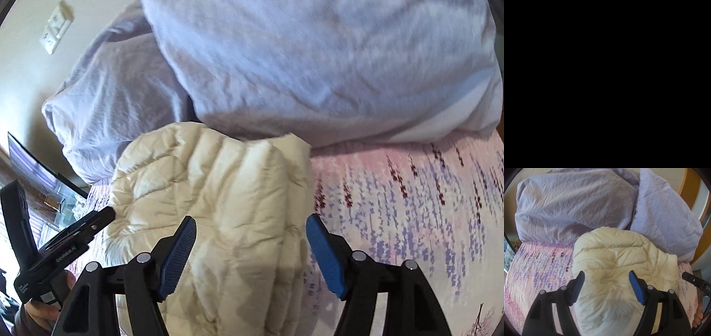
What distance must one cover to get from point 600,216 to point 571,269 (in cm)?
19.2

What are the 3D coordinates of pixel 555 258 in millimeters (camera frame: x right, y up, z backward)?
(-193, -24, -248)

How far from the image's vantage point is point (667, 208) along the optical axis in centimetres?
17.7

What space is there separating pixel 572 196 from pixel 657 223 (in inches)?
10.90

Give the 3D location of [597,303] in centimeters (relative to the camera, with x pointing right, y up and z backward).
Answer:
(-1.6, -8.8, -11.4)

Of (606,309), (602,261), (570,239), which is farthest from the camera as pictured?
(570,239)

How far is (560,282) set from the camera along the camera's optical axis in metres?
0.205

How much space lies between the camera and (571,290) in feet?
0.225

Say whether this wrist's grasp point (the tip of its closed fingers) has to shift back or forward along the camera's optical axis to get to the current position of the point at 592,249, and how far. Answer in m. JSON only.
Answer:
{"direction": "forward", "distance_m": 0.040}

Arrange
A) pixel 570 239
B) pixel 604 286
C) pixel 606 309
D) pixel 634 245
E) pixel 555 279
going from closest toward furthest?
pixel 606 309, pixel 604 286, pixel 634 245, pixel 555 279, pixel 570 239

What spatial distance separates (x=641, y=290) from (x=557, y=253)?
11.92 inches

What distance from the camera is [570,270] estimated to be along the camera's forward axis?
0.781 ft

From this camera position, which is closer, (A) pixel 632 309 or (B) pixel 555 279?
(A) pixel 632 309

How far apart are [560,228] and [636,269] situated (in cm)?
26.2

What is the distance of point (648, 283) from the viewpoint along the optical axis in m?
0.146

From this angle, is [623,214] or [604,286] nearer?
[604,286]

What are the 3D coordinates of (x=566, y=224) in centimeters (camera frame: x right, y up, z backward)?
(-13.3, 9.4, -22.7)

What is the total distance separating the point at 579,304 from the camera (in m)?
0.117

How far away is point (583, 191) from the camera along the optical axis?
0.158 metres

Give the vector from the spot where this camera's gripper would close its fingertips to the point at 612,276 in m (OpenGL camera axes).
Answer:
(0.011, -0.011, -0.016)

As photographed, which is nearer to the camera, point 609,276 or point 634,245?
point 609,276

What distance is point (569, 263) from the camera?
251mm

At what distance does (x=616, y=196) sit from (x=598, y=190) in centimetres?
5.7

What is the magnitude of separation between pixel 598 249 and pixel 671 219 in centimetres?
27.1

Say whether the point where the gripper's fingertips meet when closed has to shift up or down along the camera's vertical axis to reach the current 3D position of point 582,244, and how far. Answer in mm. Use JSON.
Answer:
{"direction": "up", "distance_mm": 53}

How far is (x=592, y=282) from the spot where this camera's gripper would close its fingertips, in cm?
3.3

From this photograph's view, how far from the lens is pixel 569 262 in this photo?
0.254 metres
